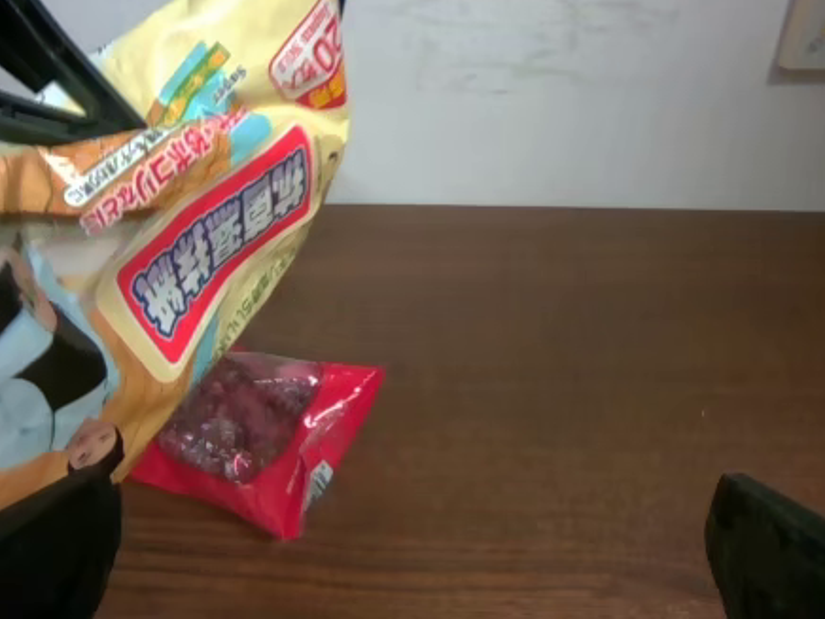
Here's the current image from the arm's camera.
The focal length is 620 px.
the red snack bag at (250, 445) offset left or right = left: 7.6 cm
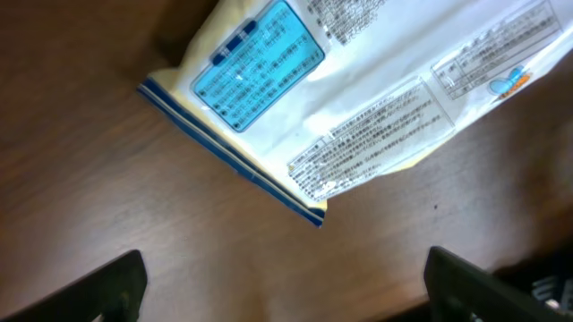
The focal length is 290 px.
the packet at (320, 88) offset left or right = right: 1.7 cm
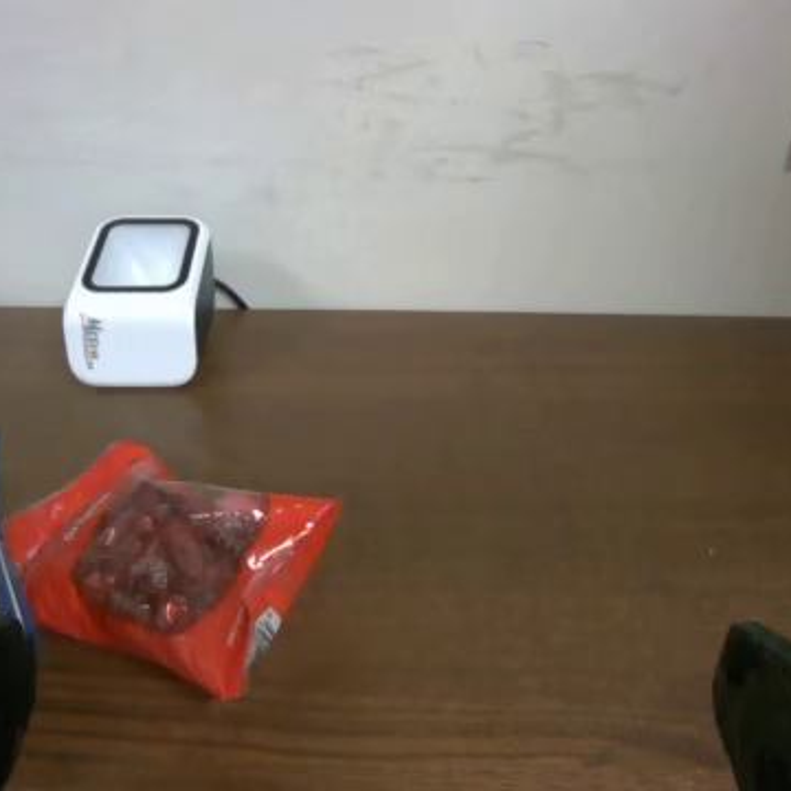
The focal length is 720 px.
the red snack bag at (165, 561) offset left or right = left: 8.6 cm
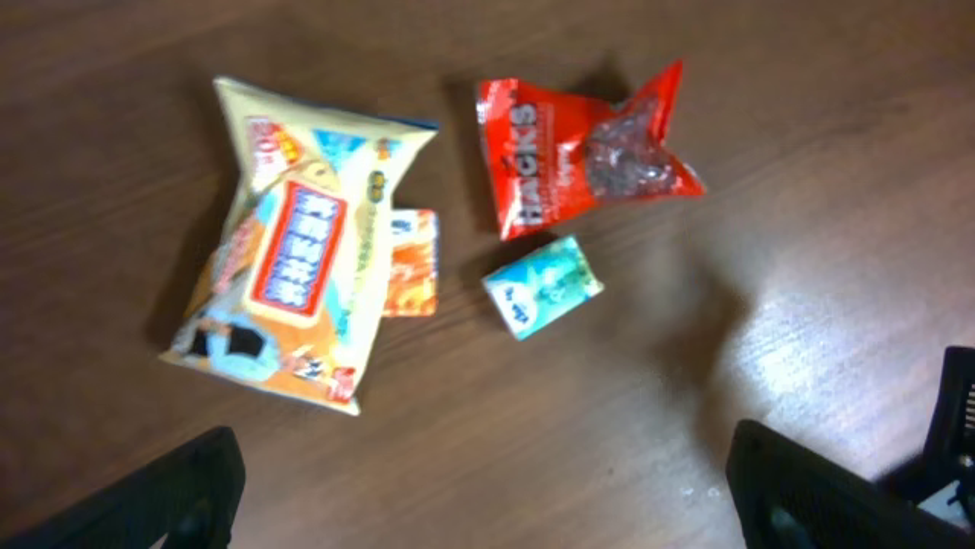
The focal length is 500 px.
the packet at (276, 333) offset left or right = left: 13.8 cm
